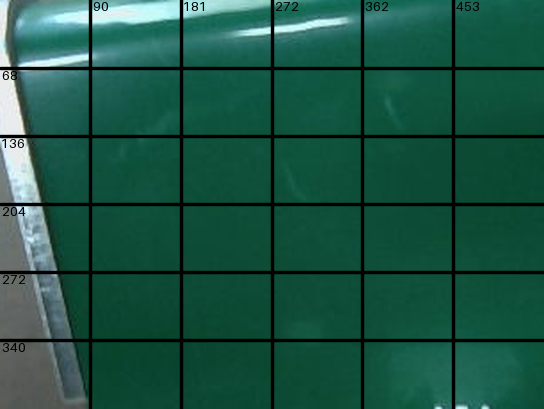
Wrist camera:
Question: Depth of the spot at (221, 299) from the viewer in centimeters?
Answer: ~16.6 centimeters

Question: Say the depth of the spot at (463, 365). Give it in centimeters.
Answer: ~16.1 centimeters

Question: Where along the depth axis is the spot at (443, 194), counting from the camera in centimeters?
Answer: ~15.5 centimeters

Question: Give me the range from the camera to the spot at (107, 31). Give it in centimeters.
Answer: ~16.0 centimeters

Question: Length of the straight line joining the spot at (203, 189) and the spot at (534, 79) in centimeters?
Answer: ~6.6 centimeters

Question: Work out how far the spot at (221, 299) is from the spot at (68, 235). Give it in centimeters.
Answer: ~3.2 centimeters

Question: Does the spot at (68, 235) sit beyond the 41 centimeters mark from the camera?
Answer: No

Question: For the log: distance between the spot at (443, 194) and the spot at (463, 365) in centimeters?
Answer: ~3.5 centimeters

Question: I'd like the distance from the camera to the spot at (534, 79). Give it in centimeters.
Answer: ~14.8 centimeters

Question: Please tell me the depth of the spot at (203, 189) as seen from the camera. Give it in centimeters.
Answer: ~16.2 centimeters

